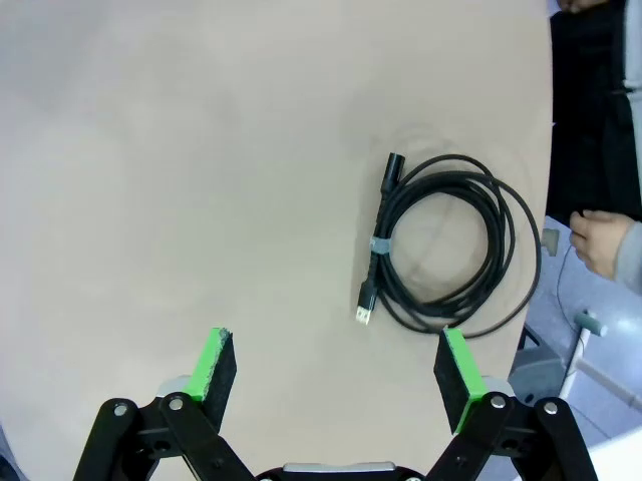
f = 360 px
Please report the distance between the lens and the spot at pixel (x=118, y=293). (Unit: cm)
I'd say 28cm.
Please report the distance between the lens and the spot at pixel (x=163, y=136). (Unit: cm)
I'd say 26cm.
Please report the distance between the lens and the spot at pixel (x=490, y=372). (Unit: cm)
I'd say 33cm.
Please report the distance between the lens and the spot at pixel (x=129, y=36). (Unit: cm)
I'd say 24cm.
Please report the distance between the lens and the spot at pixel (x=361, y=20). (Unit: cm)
I'd say 26cm.
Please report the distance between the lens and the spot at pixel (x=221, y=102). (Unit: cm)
I'd say 26cm.
